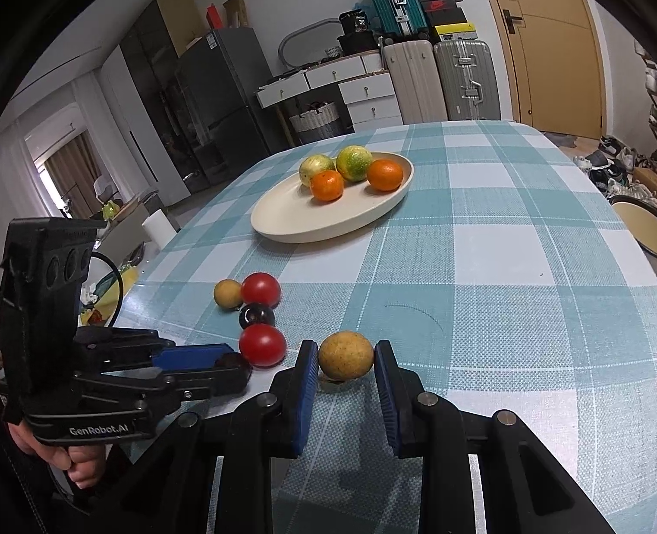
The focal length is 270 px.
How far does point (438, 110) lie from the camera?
1.48 m

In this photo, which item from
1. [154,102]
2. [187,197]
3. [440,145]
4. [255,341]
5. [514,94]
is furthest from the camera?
[187,197]

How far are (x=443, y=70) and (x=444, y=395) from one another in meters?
1.90

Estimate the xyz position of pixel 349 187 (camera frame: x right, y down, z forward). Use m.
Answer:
(0.026, -0.105, 0.337)

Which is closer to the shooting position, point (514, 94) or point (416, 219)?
point (416, 219)

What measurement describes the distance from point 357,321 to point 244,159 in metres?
2.47

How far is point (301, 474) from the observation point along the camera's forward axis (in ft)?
0.35

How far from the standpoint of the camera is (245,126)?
1944 millimetres

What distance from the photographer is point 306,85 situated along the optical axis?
5.329 ft

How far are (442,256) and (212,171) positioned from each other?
295.7 cm

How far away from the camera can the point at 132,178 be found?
2.64 m

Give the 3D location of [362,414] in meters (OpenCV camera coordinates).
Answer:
(0.017, 0.077, 0.124)

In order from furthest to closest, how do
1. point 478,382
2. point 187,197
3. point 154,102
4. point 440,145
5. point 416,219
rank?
point 187,197
point 154,102
point 440,145
point 416,219
point 478,382

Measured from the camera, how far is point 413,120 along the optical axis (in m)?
1.60

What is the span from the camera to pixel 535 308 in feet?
0.42

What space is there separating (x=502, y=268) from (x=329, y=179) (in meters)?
0.22

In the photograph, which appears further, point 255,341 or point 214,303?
point 214,303

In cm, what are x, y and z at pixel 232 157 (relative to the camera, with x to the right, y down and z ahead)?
(-93.0, -106.2, 229.2)

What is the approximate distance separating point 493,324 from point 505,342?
0.60 inches

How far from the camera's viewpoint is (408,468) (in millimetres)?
94

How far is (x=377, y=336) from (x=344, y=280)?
6.3 centimetres

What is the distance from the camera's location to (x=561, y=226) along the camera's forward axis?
0.564ft
